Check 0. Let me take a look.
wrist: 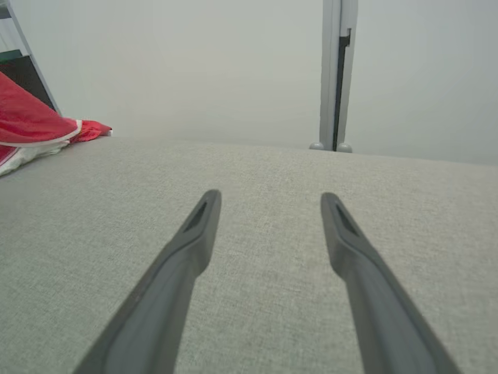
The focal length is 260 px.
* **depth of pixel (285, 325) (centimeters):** 16
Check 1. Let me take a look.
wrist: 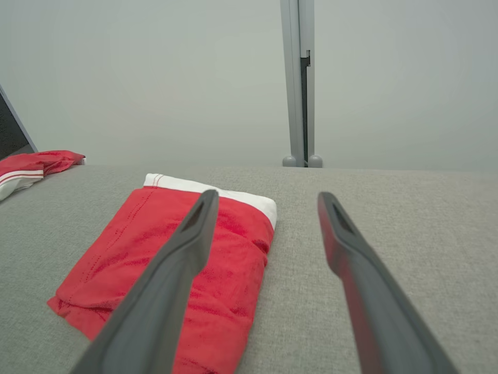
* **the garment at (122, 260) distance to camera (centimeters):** 22
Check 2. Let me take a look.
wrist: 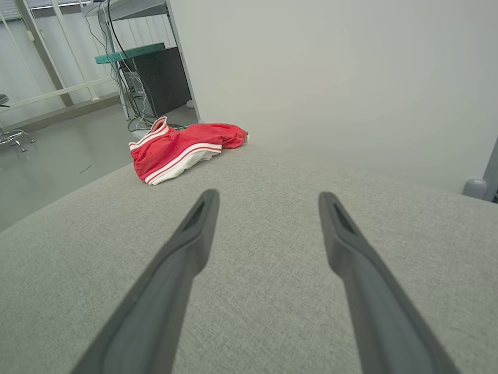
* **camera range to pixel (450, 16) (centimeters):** 40
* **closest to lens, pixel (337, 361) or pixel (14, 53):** pixel (337, 361)
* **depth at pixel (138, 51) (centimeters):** 190
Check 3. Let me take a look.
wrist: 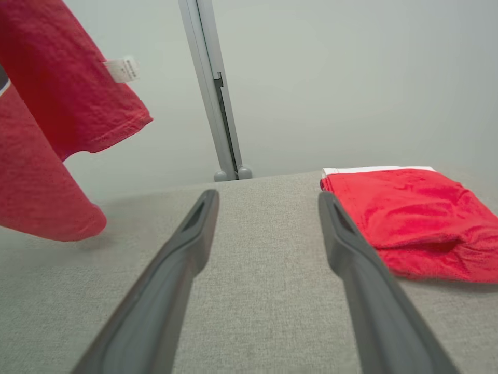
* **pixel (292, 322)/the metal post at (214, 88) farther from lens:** metal post at (214, 88)
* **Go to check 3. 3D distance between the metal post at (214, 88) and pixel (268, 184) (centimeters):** 35
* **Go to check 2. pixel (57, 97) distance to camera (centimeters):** 274
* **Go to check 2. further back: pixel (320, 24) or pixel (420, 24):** pixel (320, 24)
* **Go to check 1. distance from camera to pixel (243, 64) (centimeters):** 60
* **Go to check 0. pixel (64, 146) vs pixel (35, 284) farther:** pixel (64, 146)
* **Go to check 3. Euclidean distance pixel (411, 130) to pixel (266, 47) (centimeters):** 42
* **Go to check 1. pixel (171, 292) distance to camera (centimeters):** 7
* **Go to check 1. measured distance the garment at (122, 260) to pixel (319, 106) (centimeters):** 54
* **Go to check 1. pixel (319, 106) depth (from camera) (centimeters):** 60
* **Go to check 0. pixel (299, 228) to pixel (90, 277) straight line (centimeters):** 18
